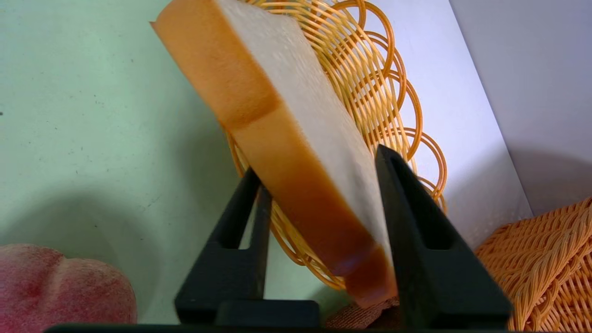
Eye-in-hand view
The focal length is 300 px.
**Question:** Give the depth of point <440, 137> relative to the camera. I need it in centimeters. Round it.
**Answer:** about 27cm

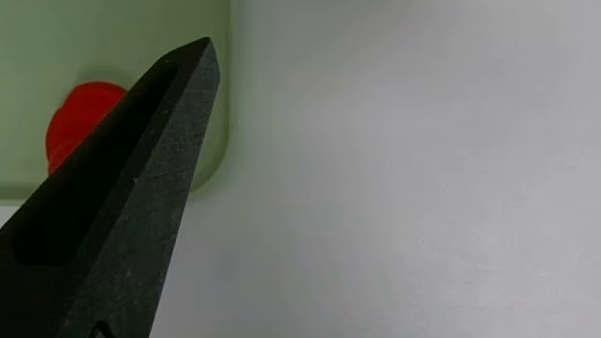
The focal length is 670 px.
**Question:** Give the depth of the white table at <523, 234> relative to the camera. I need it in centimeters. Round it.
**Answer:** about 30cm

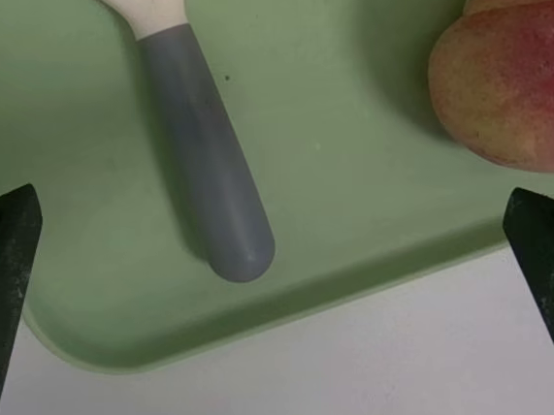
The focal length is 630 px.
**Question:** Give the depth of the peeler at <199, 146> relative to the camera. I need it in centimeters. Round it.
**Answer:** about 20cm

